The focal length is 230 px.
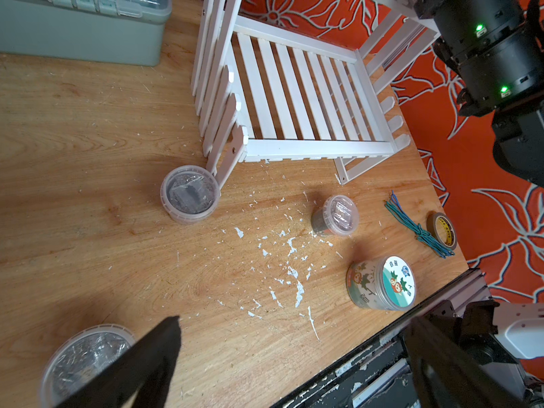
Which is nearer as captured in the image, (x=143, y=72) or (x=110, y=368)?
(x=110, y=368)

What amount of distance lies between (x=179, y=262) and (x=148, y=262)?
36 mm

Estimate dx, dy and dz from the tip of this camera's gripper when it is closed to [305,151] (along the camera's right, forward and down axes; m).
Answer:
(0.036, 0.199, -0.113)

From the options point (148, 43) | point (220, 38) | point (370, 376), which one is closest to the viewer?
point (220, 38)

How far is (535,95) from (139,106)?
485 mm

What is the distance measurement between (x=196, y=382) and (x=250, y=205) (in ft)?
0.768

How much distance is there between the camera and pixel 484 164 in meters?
0.593

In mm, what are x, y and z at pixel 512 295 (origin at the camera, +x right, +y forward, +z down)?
(656, 571, 233)

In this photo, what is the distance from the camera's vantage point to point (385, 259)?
375 mm

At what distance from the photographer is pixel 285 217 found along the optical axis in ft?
1.378

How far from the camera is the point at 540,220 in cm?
50.6

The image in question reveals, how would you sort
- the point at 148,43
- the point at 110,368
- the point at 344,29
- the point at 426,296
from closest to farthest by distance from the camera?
1. the point at 110,368
2. the point at 148,43
3. the point at 426,296
4. the point at 344,29

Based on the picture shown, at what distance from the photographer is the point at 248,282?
1.174 ft

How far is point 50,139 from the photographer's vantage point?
1.037 feet

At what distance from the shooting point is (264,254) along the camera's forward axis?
0.383 metres

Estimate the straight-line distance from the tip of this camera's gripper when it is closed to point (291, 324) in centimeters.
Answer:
29.9

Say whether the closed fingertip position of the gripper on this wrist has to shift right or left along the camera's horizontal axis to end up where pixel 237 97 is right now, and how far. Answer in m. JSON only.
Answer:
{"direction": "left", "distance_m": 0.044}

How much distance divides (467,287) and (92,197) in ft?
2.719

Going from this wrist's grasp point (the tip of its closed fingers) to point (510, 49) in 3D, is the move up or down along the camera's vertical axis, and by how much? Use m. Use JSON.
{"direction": "up", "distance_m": 0.172}

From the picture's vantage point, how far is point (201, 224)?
35.7 centimetres

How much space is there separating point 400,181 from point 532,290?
41.7 cm

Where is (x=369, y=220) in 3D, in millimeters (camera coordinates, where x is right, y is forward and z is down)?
(225, 505, 35)

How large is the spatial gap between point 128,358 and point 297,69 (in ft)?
1.304

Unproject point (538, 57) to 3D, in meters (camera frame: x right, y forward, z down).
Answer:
(0.231, 0.174, -0.119)

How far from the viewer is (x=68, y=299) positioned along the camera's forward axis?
278 millimetres

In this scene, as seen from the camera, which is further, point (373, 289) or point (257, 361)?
point (373, 289)

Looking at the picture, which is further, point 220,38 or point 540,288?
point 540,288
